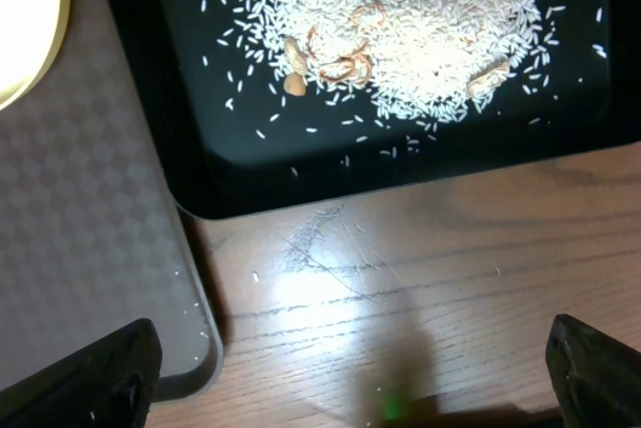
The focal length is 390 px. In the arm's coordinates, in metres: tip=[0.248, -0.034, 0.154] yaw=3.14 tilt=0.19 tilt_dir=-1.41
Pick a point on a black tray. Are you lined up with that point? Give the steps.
Black tray: pixel (204, 173)
Going straight down, the gripper lands at: (354, 199)
Offset right in the image ≈ -0.096 m
Offset up in the image ≈ 0.018 m
Image right, in the arm's axes = (cos(yaw), sin(yaw)) = (cos(3.14), sin(3.14)) = (-1.000, 0.002)
Image up, in the arm's axes = (-sin(yaw), cos(yaw)) = (-0.002, -1.000)
Move = offset right × image right + offset up × image up = -0.096 × (-1.000, 0.002) + 0.018 × (-0.002, -1.000) = (0.096, -0.018) m
New position = tip + move = (0.248, -0.034) + (0.096, -0.018) = (0.344, -0.052) m
Distance to move = √(0.096² + (-0.018)²) = 0.098 m
Lined up (within 0.02 m)? 0.098 ≥ 0.02, so no
